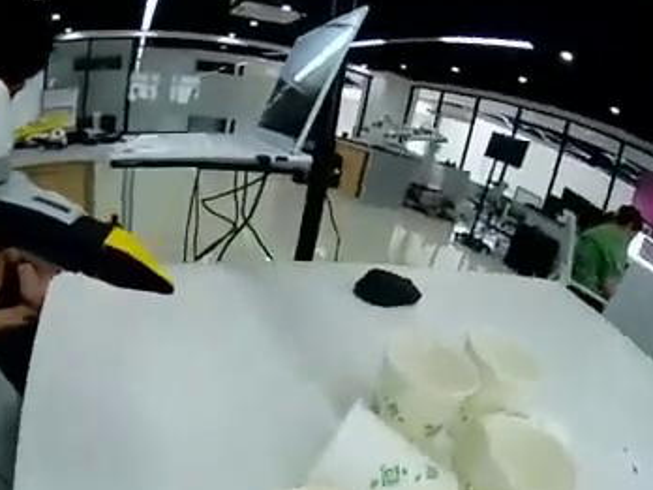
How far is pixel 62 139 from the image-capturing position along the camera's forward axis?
1524 mm

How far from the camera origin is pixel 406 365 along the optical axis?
25.7 cm

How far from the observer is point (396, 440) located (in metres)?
0.206

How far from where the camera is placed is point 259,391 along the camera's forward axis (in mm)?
310

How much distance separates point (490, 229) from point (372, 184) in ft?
5.030

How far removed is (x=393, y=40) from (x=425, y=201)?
221.6 centimetres

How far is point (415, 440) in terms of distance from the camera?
25.0cm

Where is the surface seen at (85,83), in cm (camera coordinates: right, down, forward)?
(-334.9, -269.9, 481.7)

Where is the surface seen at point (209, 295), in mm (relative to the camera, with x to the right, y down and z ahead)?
(-137, 58, 446)

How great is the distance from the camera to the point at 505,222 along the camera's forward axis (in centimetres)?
444.9

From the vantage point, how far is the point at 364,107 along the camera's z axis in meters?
5.659

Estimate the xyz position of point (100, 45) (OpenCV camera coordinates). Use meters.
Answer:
(-3.054, -3.249, 4.699)

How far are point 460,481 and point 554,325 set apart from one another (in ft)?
1.986

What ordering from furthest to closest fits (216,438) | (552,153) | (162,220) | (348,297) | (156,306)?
(552,153)
(162,220)
(348,297)
(156,306)
(216,438)

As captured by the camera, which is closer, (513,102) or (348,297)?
(348,297)

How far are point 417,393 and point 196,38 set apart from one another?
6235mm

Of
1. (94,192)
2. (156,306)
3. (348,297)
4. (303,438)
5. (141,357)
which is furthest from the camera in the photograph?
(94,192)

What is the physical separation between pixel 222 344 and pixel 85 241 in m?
0.201

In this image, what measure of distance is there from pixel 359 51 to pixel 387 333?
19.430ft

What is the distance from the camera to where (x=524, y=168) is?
15.571ft

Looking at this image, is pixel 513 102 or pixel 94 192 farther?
pixel 513 102

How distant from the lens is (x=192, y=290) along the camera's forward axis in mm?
448

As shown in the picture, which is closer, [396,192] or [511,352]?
[511,352]
